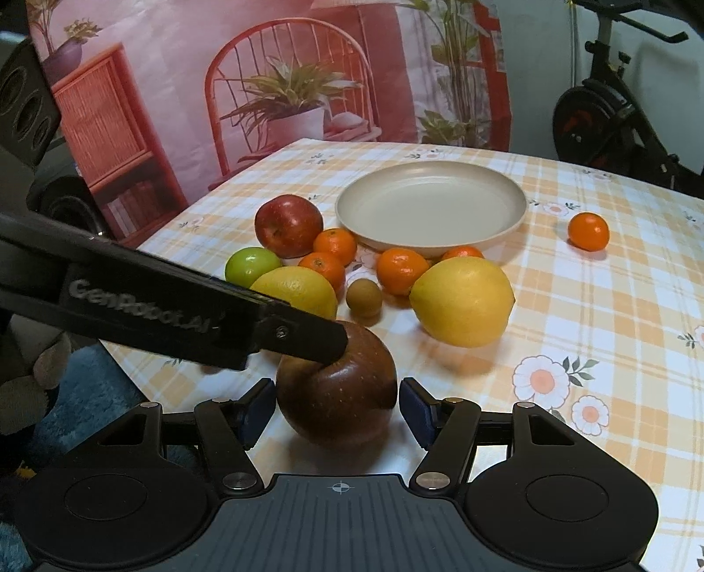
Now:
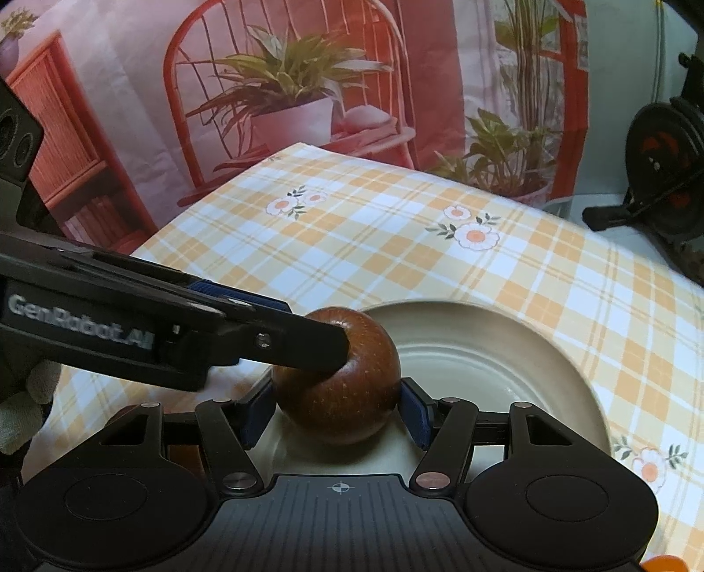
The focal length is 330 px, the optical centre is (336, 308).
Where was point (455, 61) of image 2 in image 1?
[405, 77]
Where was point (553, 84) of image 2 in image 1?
[479, 86]
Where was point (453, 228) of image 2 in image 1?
[419, 155]
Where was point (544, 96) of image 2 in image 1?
[473, 95]
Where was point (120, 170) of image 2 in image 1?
[164, 159]
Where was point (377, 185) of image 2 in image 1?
[368, 147]
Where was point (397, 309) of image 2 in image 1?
[401, 167]
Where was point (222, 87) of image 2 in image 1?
[247, 99]
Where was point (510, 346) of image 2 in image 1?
[457, 172]
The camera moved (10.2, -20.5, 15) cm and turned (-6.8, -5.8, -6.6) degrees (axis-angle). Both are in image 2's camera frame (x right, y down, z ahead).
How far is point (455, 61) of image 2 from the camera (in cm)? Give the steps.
Same point in image 1: (405, 77)
Lens distortion: too large to triangulate
Estimated depth ≈ 45.1 cm
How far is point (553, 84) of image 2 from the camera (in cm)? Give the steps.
Same point in image 1: (479, 86)
Lens distortion: too large to triangulate
Estimated depth ≈ 47.6 cm
